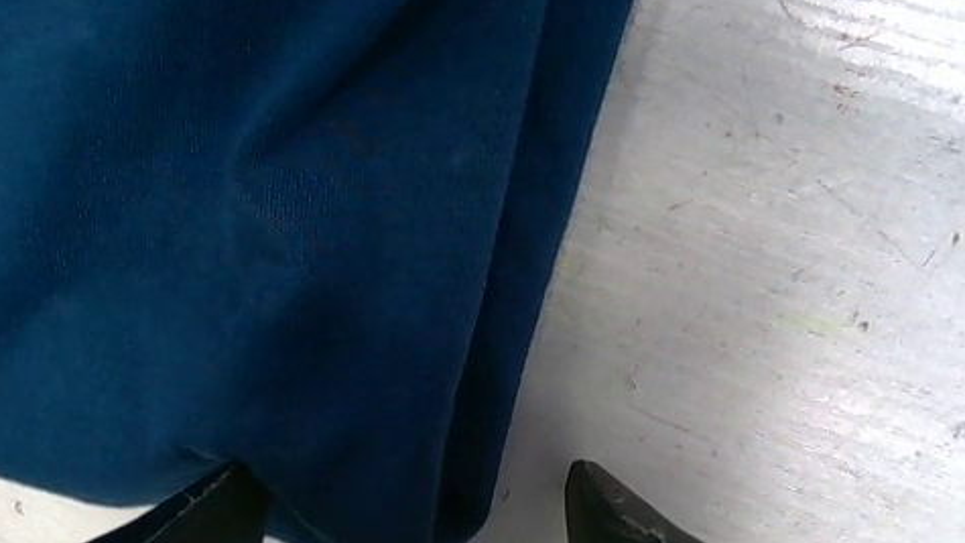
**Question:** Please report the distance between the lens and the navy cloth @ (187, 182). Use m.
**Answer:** about 0.134 m

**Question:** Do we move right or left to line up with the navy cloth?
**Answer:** left

